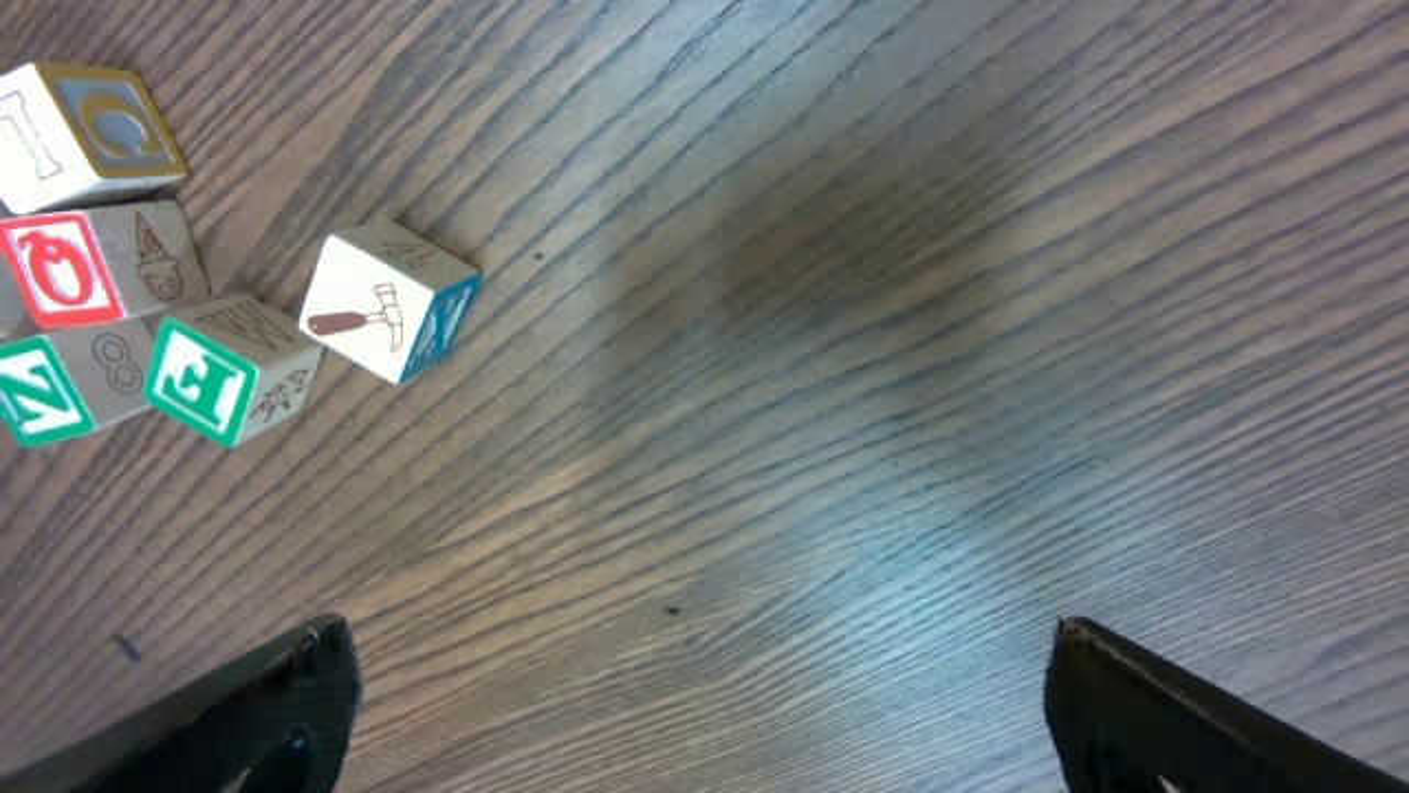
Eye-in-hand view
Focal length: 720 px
**Question:** What distance is the hammer block at [392, 289] from the camera at?
**Answer:** approx. 17.8 cm

**Question:** The hammer block at [392, 289] width?
**Answer:** approx. 3.9 cm

